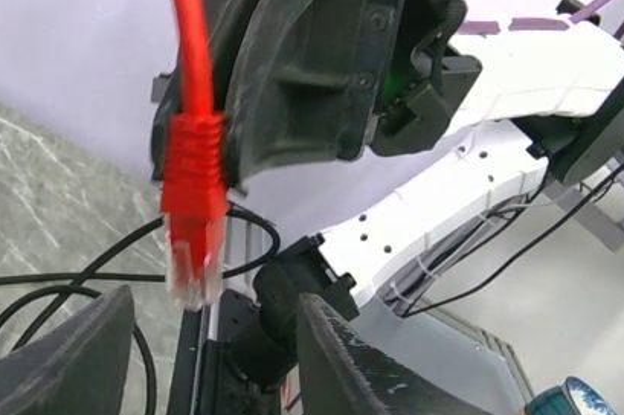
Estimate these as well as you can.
Is the red plug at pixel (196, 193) closest to the left or right edge of the photo? Answer: left
Would the red plug get closer to the centre if the camera's view shifted left? Answer: yes
